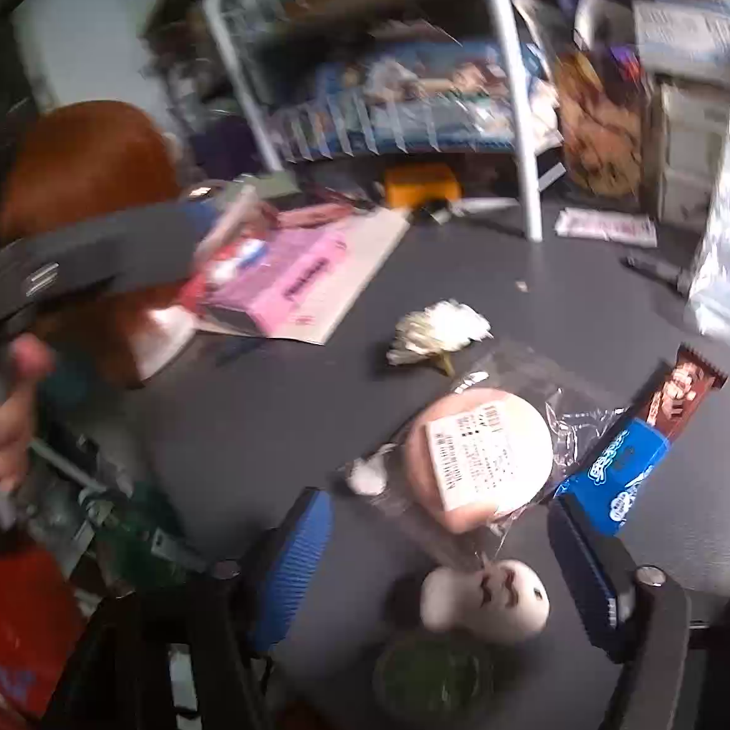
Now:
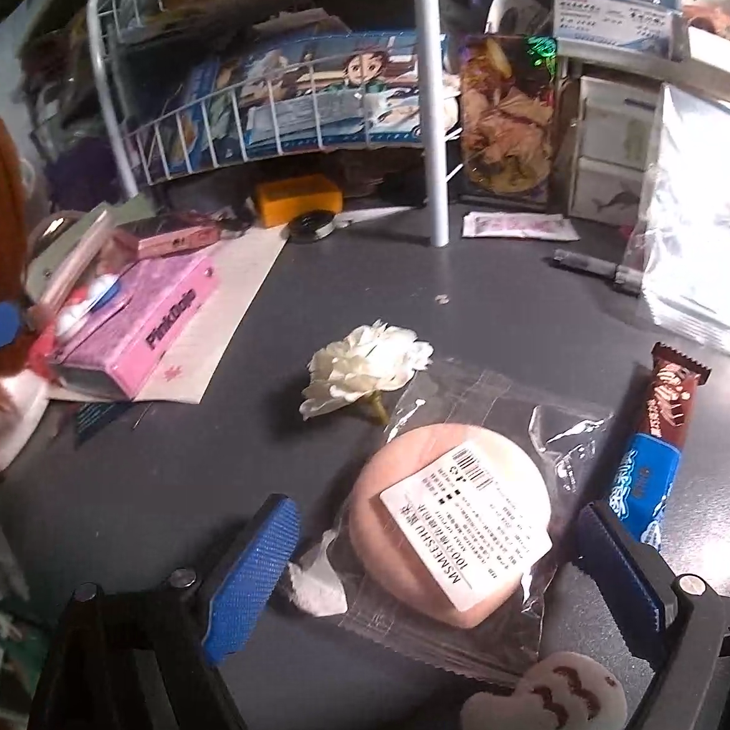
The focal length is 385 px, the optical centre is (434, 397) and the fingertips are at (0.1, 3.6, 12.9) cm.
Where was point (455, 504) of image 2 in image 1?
[472, 438]
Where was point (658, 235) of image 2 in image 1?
[714, 248]
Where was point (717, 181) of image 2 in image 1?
out of view
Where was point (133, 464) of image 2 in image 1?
[260, 383]
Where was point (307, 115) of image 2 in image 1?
[421, 118]
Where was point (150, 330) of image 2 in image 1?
[287, 285]
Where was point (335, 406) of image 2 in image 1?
[415, 357]
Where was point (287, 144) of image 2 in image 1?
[406, 142]
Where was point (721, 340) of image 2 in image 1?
out of view
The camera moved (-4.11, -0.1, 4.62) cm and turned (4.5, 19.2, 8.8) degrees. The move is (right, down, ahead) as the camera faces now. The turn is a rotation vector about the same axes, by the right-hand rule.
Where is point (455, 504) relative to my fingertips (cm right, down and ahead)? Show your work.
Same point in image 1: (472, 438)
Lens distortion: small
Corrected for the turn = (472, 438) rotated by (-4.5, -19.2, -8.8) degrees = (350, 474)
Shift in x = 350 − 455 = -105 px
Pixels from centre = 350 − 434 = -84 px
Depth = (focal length × move right − pixels from centre × move ahead) ÷ shift = (385 × (-4.11) − (-84) × 4.62) ÷ (-105) = (-1582.35 − (-388.08)) ÷ (-105) = -1194.27 ÷ (-105) = 11.4 cm
Right of the camera = (x − centre x) × depth ÷ focal length = (455 − 434) × 11.4 ÷ 385 = 0.6 cm
Down from the camera = (y − centre y) × depth ÷ focal length = (504 − 397) × 11.4 ÷ 385 = 3.2 cm
Offset = (right, down, depth) − fingertips = (0.6, 3.2, 11.4) − (0.1, 3.6, 12.9) = (0.5, -0.4, -1.5) cm
Between the fingers? yes
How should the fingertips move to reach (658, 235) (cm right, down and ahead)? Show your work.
Same point in image 1: (714, 248)
Lens distortion: too large to triangulate
Depth ≈ 18.3 cm
Right of the camera ≈ 13.2 cm
Down from the camera ≈ -9.5 cm
Offset = (right, down, depth) − fingertips = (13.2, -9.5, 18.3) − (0.1, 3.6, 12.9) = (13.1, -13.1, 5.4) cm
Between the fingers? no
